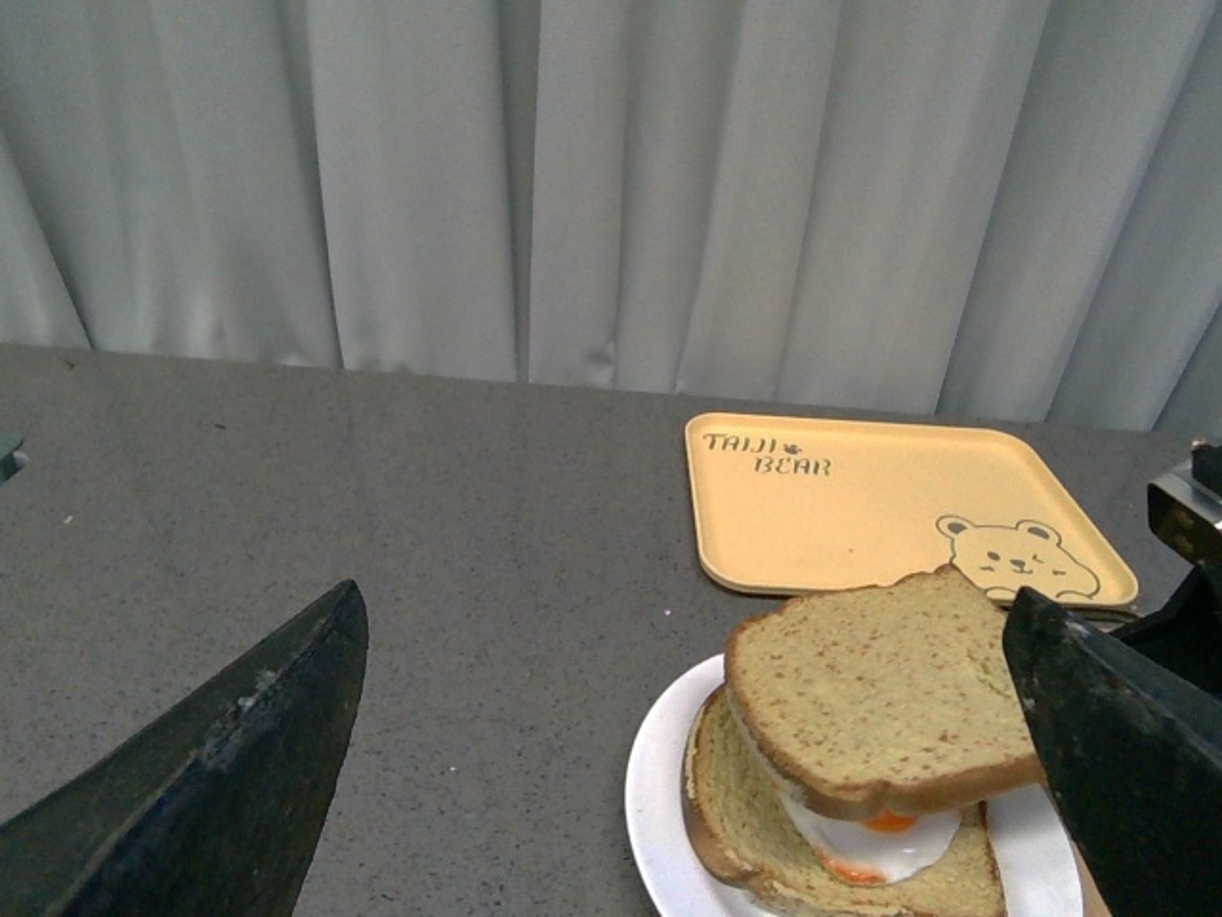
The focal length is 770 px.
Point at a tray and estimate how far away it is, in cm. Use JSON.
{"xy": [808, 505], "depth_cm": 60.4}
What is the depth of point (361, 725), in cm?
40.7
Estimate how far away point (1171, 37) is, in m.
0.563
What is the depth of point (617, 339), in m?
0.723
